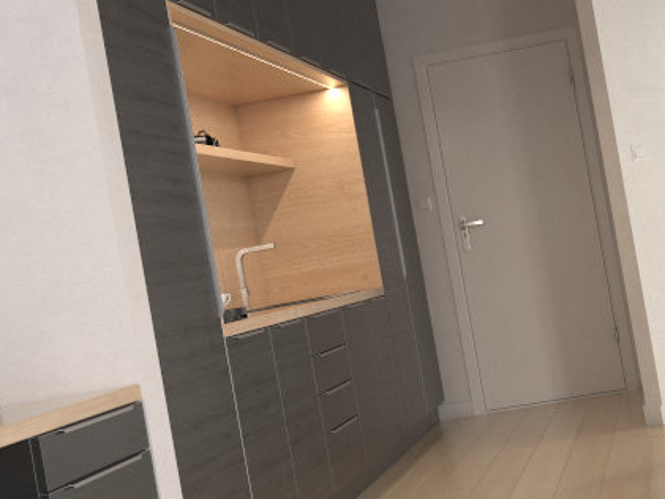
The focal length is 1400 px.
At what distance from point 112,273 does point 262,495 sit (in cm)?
115

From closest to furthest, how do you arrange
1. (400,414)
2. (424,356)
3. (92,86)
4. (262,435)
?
(92,86) < (262,435) < (400,414) < (424,356)

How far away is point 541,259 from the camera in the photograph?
8051 millimetres

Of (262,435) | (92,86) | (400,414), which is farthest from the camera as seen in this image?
(400,414)

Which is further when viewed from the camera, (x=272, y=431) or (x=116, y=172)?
(x=272, y=431)

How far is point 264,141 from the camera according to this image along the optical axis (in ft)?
23.4

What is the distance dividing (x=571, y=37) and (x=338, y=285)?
84.3 inches

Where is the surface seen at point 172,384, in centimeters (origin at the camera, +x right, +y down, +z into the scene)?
(-44, 38, 398)

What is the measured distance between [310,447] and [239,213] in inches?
77.4

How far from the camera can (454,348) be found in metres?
8.18

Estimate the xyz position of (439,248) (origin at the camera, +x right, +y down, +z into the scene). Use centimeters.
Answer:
(63, 0, 819)

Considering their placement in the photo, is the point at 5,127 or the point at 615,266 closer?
the point at 5,127

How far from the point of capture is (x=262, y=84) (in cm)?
656

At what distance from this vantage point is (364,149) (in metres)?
7.16

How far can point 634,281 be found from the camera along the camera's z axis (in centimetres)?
640

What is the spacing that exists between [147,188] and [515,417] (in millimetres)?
4092

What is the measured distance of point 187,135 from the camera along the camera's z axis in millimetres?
4479

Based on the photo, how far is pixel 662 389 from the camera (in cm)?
636

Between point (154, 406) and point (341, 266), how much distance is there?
332 centimetres

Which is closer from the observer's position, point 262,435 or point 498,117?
point 262,435

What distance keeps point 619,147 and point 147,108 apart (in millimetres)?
2893

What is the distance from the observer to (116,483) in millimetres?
3499

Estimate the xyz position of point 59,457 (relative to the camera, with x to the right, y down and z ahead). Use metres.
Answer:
(-0.61, 0.47, 3.23)
